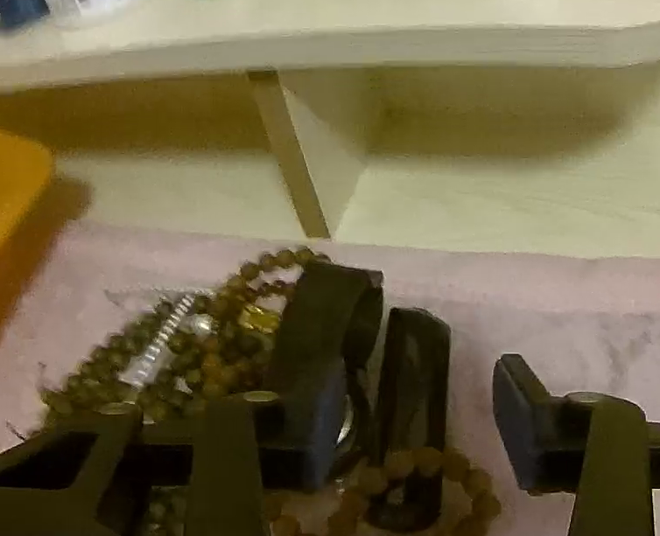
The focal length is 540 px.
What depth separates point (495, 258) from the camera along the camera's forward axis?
0.212 metres

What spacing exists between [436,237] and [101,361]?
14.3cm

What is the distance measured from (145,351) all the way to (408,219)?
0.119 metres

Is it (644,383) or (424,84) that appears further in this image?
(424,84)

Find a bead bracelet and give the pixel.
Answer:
(419, 500)

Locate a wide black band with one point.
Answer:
[327,316]

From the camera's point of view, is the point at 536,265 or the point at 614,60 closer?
the point at 614,60

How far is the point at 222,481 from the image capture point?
78 millimetres

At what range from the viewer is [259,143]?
0.305 m

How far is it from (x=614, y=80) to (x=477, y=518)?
192 millimetres

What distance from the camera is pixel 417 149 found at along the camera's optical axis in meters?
0.265

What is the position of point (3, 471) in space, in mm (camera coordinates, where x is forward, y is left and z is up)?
(77, 51, -32)

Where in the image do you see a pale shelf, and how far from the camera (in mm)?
(419, 28), 152 mm

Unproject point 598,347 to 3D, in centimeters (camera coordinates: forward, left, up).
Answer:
(17.4, -8.6, -2.8)

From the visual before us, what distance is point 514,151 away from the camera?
0.247 meters

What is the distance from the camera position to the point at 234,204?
0.279 metres

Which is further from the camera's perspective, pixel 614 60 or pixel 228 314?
pixel 228 314

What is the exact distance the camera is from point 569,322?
184mm

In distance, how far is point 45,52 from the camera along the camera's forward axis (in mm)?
220

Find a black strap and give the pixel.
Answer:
[415, 395]
